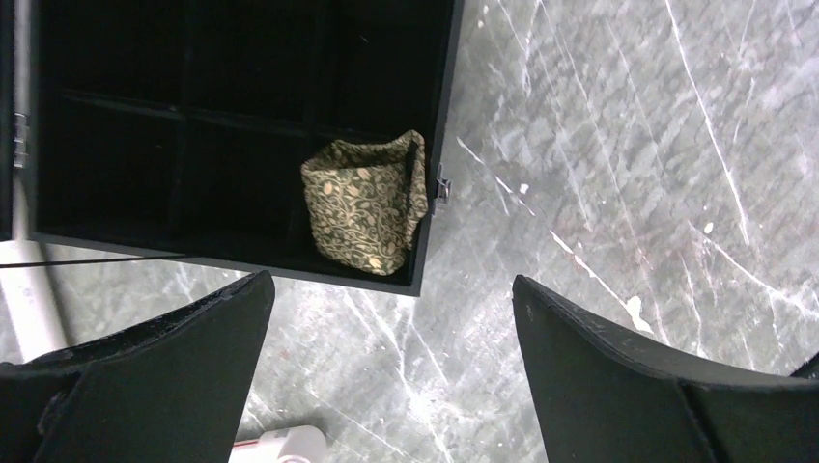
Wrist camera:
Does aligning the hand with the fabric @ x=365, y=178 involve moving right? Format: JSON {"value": false}
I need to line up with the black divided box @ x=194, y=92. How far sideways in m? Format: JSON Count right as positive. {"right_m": -0.128}
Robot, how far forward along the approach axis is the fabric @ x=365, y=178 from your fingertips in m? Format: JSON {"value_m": 0.091}
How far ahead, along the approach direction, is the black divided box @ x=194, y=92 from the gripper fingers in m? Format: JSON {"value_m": 0.148}
